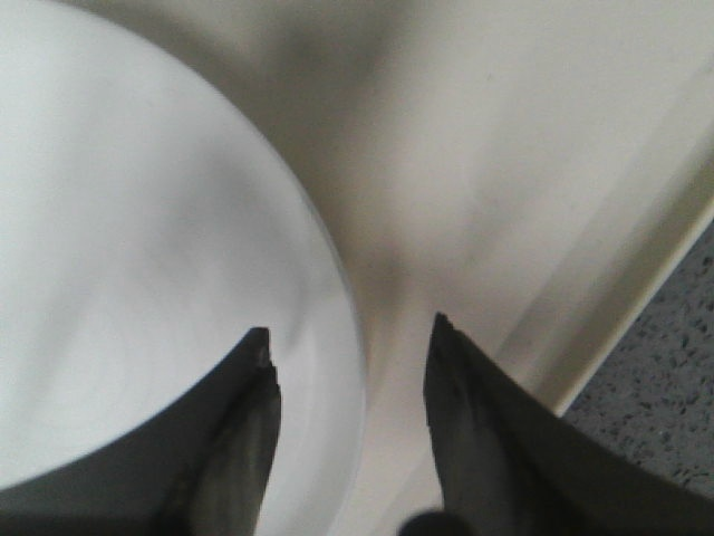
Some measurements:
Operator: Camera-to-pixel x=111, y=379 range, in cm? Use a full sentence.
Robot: The z-distance from the camera to pixel x=111, y=379 is 15.6 cm.
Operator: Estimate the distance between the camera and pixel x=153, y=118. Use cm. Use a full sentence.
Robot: Pixel x=153, y=118 lies at roughly 13.8 cm from the camera.
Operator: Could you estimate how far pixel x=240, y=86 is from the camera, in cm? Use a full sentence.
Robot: In camera coordinates, pixel x=240, y=86 has a depth of 13.9 cm.
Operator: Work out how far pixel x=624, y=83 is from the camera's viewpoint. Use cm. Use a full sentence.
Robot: In camera coordinates, pixel x=624, y=83 has a depth of 13.4 cm.
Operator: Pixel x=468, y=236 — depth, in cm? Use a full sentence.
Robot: Seen from the camera, pixel x=468, y=236 lies at a depth of 14.4 cm.
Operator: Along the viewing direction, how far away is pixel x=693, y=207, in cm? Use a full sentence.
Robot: Pixel x=693, y=207 is at a depth of 13.6 cm.
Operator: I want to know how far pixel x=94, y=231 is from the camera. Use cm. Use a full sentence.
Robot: From the look of it, pixel x=94, y=231 is 14.7 cm from the camera.
